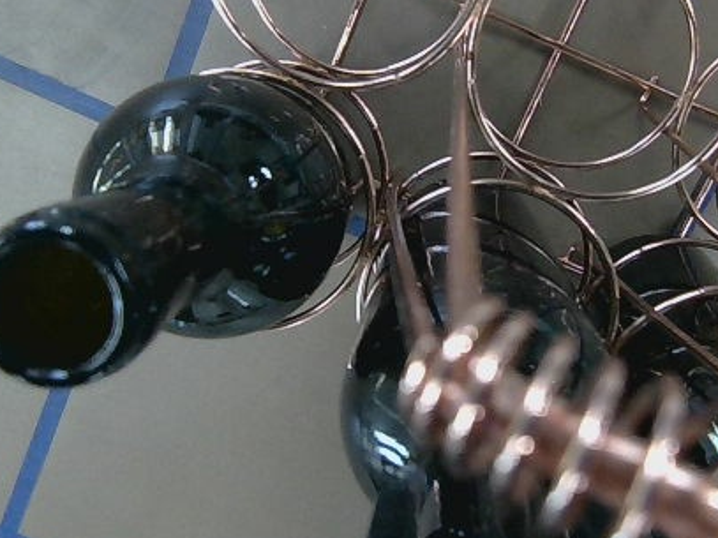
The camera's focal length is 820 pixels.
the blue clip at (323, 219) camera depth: Blue clip not found
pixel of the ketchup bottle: Ketchup bottle not found
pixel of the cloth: No cloth visible
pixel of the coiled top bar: (690, 487)
